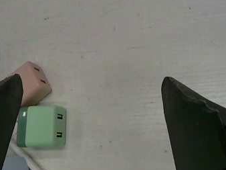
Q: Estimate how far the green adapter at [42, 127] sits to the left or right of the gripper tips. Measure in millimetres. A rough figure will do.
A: Left by 53 millimetres.
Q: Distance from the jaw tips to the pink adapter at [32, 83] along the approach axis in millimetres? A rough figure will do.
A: 69 millimetres.
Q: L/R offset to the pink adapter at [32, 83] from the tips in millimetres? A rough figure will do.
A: Left by 68 millimetres.
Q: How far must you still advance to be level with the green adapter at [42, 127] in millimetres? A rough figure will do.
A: 24 millimetres.
